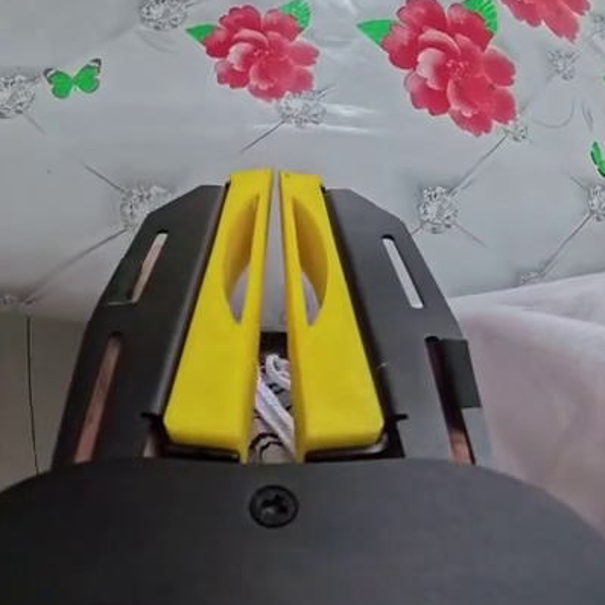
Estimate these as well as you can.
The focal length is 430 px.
What depth does the camera see the spot at x=368, y=14 at? Round it. Tell me briefly. -> Depth: 26 centimetres.
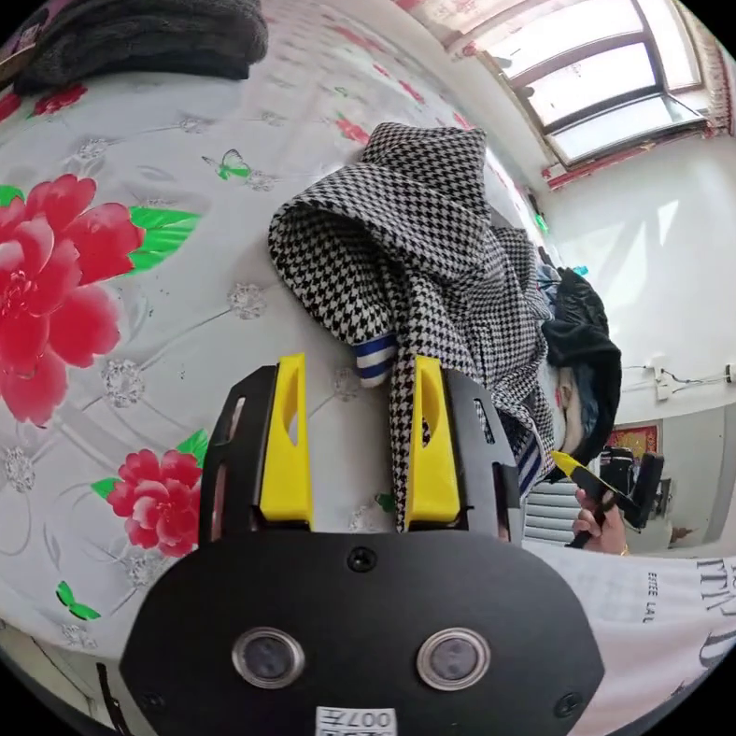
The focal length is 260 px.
What depth does the camera see the spot at x=209, y=221 at? Round it. Tell me briefly. -> Depth: 18 centimetres.
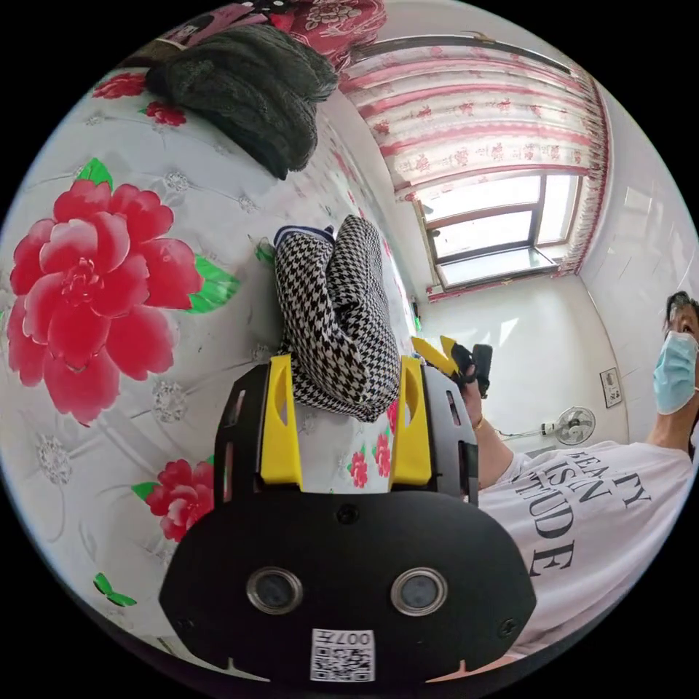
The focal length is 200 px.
What depth does the camera see the spot at x=432, y=445 at? Round it. Tell me briefly. -> Depth: 7 centimetres.
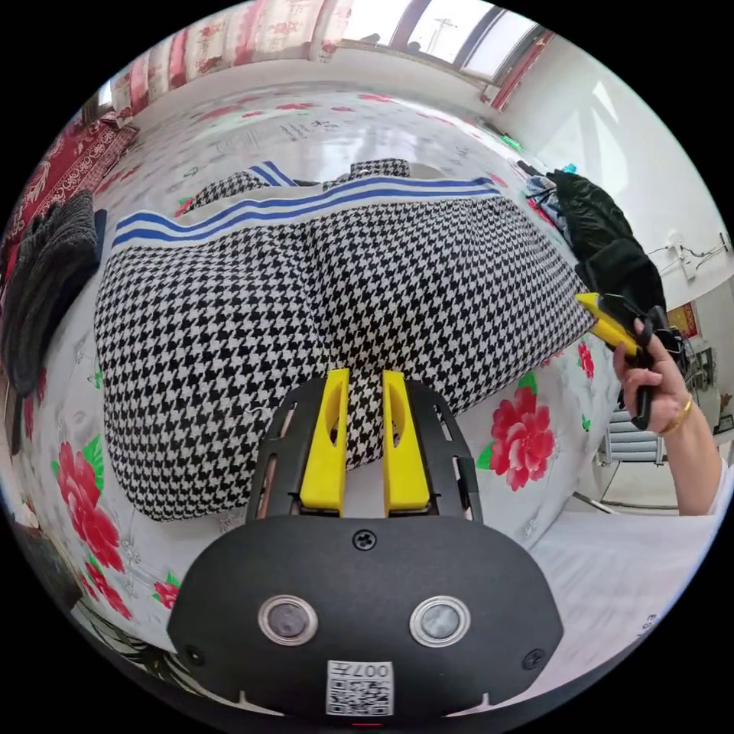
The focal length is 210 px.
What depth does the camera see the spot at x=328, y=562 at? Round it. Tell me briefly. -> Depth: 4 centimetres.
